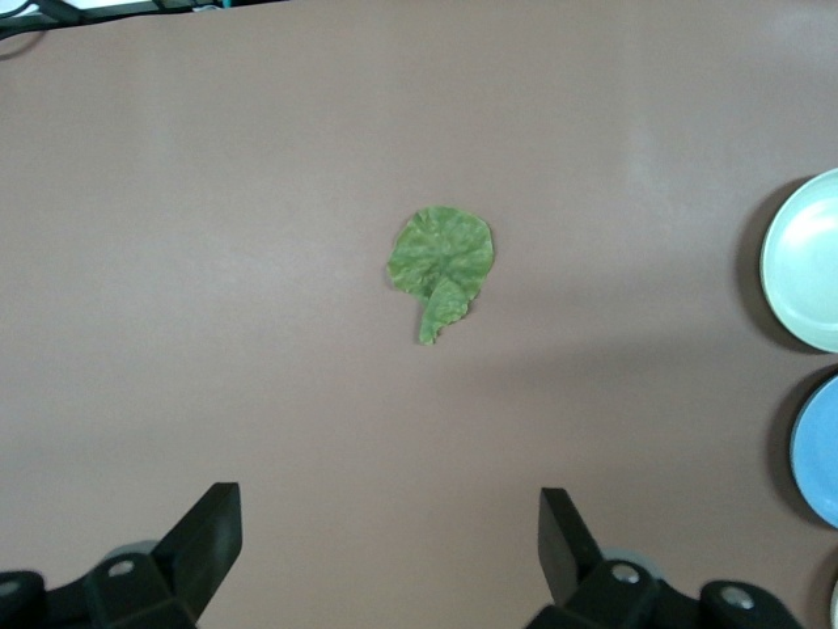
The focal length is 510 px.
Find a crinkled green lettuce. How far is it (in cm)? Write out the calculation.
Position in the image: (443, 266)
Edges: (392, 251), (477, 294)
Size in pixels = sqrt((477 - 392)^2 + (294 - 251)^2) = 95 px
Real size: about 10.3 cm
Distance from the camera = focal length * real size / size in pixels = 510 * 10.3 / 95 = 55.3 cm
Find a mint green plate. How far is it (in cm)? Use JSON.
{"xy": [805, 262], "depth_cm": 54.9}
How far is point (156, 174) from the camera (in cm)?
54.3
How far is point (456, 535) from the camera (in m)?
0.577
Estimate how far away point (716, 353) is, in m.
0.563
